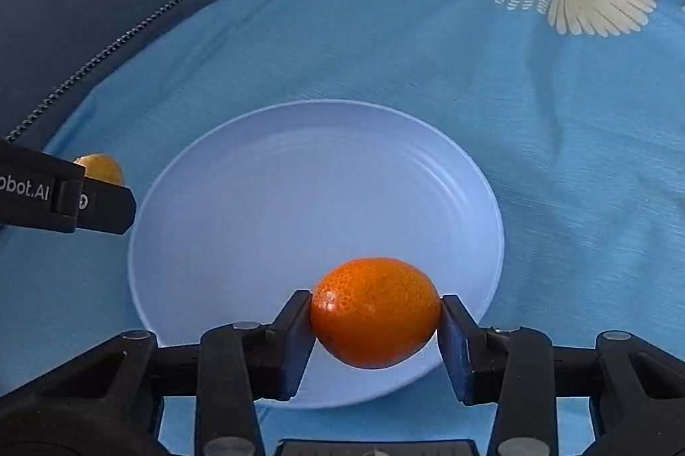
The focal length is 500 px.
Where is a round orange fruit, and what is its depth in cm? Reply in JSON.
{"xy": [376, 313], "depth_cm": 12.3}
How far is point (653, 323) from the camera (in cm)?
23.0
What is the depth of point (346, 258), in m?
0.263
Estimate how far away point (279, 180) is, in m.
0.296
